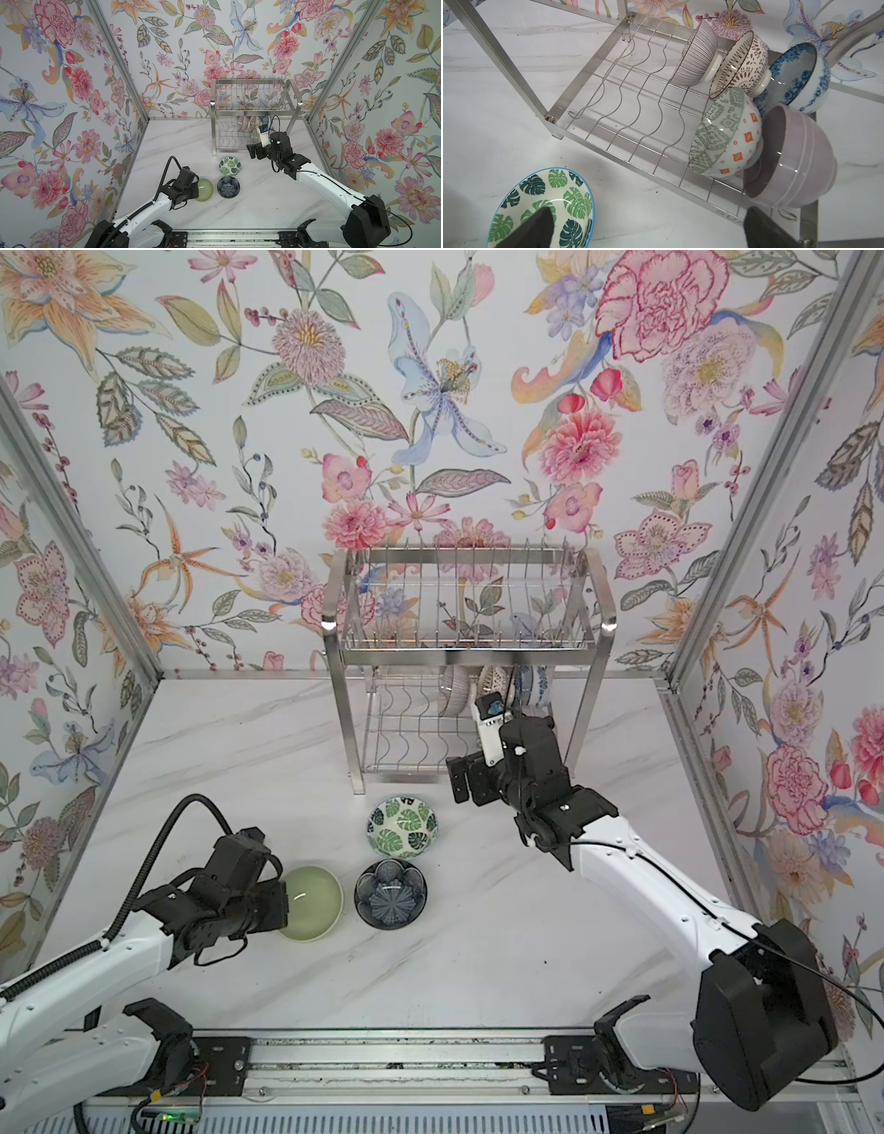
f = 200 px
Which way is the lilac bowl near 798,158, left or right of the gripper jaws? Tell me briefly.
My answer: right.
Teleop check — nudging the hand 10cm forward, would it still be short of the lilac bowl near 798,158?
no
